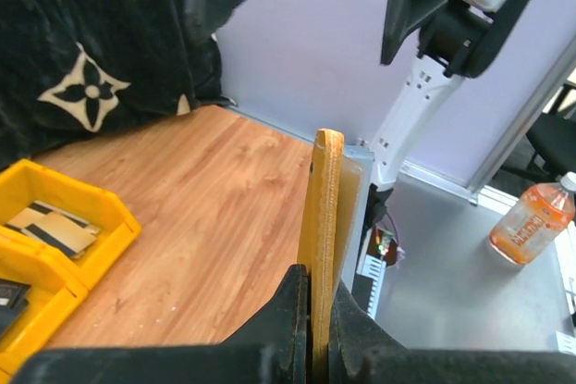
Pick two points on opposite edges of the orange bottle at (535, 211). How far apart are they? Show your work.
Physical size ≈ 9.4 cm
Endpoints: (520, 196), (558, 233)
Size in pixels = sqrt((558 - 520)^2 + (233 - 196)^2) = 53 px
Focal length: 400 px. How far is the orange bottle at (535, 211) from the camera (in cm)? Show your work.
Distance = focal length * physical size / size in pixels = 400 * 9.4 / 53 = 70.9 cm
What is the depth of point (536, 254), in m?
0.78
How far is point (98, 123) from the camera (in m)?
0.67
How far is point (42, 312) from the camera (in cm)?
45.7
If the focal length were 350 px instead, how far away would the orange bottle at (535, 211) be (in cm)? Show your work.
Distance = focal length * physical size / size in pixels = 350 * 9.4 / 53 = 62.1 cm
